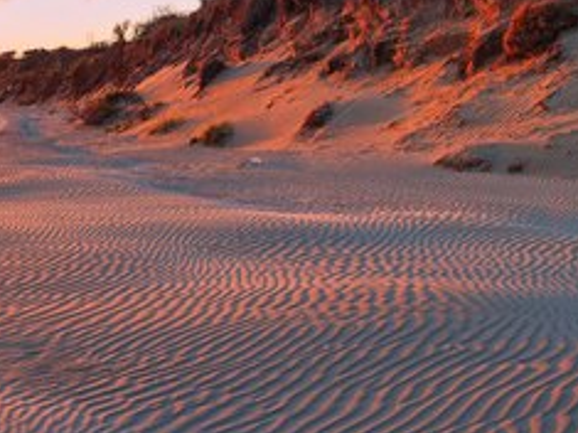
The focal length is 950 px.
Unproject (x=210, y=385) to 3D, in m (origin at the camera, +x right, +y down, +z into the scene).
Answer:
(-0.48, 1.05, 6.09)

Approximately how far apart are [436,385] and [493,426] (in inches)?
29.0

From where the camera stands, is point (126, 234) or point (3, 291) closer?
point (3, 291)

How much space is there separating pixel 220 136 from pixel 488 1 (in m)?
7.52

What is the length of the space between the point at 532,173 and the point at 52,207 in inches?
301

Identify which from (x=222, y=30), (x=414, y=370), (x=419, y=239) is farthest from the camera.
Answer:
(x=222, y=30)

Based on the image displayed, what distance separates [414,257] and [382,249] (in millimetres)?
518

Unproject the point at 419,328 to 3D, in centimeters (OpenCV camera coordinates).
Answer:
(96, 81, 689)

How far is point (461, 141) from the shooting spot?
1827 centimetres

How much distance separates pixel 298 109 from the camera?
24.1 metres

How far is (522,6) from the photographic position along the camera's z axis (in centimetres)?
2140

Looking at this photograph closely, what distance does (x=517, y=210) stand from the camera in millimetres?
12388

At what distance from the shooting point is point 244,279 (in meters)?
8.83

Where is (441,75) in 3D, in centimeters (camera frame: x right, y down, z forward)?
(362, -335, 2211)

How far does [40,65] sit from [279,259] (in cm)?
4626

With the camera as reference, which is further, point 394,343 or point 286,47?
point 286,47

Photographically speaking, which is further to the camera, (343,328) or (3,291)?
(3,291)

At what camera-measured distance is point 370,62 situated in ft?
80.9

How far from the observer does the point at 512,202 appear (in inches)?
511

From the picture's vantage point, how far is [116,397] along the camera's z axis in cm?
593

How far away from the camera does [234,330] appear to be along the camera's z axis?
717 centimetres

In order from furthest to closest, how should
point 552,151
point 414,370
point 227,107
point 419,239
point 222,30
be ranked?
point 222,30
point 227,107
point 552,151
point 419,239
point 414,370

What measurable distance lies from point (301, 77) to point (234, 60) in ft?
18.7
